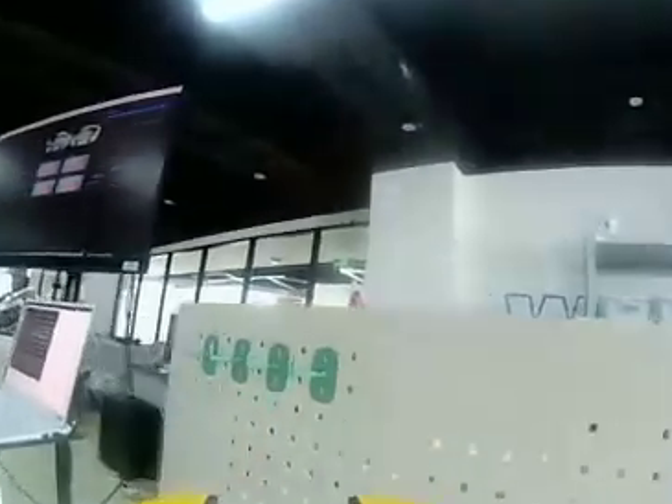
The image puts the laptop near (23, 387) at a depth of 60 centimeters.
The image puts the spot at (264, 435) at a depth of 32 centimeters.
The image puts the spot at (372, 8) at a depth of 186 centimeters.
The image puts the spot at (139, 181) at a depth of 58 centimeters.
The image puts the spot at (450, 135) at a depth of 269 centimeters.
